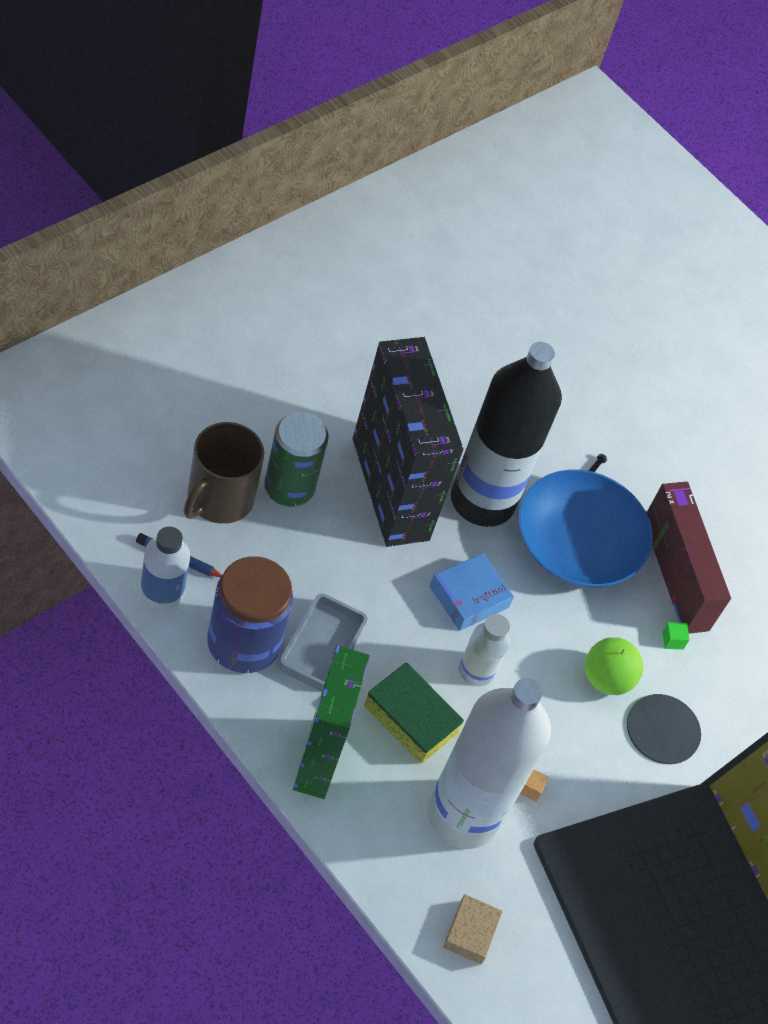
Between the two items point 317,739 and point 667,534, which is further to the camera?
point 667,534

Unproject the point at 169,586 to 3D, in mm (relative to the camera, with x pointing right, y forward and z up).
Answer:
(-254, 2108, -88)

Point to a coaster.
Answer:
(664,729)

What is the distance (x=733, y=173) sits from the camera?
3.857 m

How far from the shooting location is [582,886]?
2.038 metres

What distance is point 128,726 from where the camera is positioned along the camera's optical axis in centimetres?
289.6

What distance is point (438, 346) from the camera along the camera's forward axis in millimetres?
2454

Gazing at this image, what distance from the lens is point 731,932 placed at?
6.688 feet

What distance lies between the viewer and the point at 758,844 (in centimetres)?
207.2

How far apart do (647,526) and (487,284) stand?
1.499ft

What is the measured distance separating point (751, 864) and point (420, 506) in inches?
22.80

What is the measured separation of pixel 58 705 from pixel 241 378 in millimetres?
799

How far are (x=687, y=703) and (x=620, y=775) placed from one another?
141 mm

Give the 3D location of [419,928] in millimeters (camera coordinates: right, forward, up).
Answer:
(40, 1989, -465)

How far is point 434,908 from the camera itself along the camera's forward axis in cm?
200.5

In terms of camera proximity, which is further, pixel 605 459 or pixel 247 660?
pixel 605 459

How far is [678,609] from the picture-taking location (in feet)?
7.452

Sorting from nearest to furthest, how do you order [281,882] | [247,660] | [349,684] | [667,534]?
[349,684], [247,660], [667,534], [281,882]
